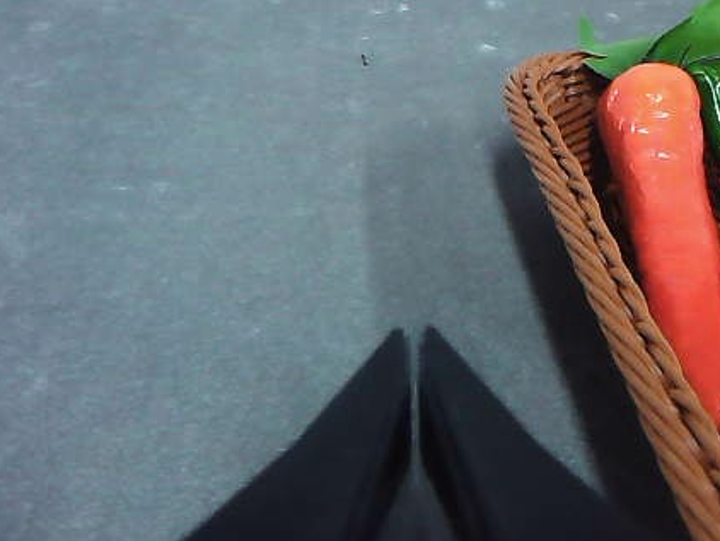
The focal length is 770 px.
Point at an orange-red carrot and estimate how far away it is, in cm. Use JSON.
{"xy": [650, 123], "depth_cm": 29.1}
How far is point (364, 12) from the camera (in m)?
0.54
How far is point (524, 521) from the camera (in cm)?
7.3
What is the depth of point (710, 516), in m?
0.16
